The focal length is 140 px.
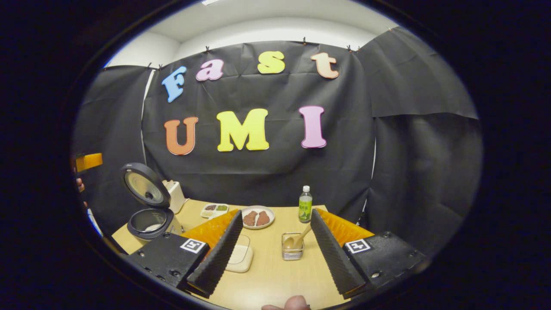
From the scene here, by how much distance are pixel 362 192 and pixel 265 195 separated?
0.730 meters

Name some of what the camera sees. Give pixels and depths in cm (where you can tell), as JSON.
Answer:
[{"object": "flat pale dish", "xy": [239, 258], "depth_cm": 36.4}, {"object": "wooden table", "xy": [275, 275]}, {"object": "chopstick holder", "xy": [292, 252], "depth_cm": 36.0}]

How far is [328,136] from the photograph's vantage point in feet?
2.833

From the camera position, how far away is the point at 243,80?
81.4 cm

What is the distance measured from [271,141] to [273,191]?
0.386m

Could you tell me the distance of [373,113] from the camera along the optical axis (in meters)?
0.791

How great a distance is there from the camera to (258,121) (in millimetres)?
877

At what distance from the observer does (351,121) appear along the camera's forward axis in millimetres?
838

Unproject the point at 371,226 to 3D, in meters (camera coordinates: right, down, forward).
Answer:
(0.730, 0.605, 0.740)

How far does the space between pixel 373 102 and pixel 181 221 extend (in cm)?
155.2

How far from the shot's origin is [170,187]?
0.634m

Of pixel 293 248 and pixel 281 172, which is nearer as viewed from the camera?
pixel 293 248

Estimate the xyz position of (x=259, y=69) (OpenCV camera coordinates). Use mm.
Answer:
(-122, -730, 804)

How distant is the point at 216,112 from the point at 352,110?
3.169ft

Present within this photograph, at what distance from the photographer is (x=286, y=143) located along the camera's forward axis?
2.887 ft

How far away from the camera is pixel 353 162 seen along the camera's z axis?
85.3cm

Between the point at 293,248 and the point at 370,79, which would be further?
the point at 370,79
